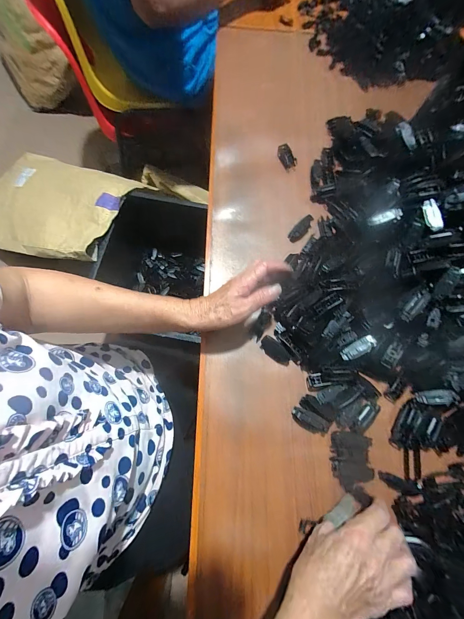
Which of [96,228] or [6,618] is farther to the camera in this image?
[96,228]

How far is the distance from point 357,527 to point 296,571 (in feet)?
0.249

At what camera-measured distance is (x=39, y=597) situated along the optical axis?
0.203m

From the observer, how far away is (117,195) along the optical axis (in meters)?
0.784

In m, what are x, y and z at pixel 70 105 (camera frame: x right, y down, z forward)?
(-1.049, -1.324, 1.694)

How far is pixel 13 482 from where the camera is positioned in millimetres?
195

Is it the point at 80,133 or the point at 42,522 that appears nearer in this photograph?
the point at 42,522

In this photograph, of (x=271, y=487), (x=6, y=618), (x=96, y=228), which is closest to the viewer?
(x=6, y=618)

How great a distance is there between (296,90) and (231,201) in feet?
1.151

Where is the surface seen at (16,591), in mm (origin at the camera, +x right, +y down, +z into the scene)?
(-156, 204, 189)

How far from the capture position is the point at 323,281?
14.18 inches

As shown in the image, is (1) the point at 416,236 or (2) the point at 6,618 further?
(1) the point at 416,236

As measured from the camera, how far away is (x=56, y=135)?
143.1cm

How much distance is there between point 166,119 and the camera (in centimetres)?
82.1

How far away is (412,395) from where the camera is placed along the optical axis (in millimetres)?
372

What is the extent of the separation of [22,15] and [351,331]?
1574mm

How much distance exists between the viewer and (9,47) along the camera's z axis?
3.645ft

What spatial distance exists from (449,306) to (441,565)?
30.9 cm

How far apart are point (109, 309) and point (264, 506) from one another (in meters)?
0.314

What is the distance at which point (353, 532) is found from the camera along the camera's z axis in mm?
270

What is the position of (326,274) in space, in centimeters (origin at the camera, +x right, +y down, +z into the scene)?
(13.2, -4.9, 36.3)

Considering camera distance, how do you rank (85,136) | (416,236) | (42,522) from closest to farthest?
(42,522), (416,236), (85,136)

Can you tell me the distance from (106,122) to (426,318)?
958 millimetres
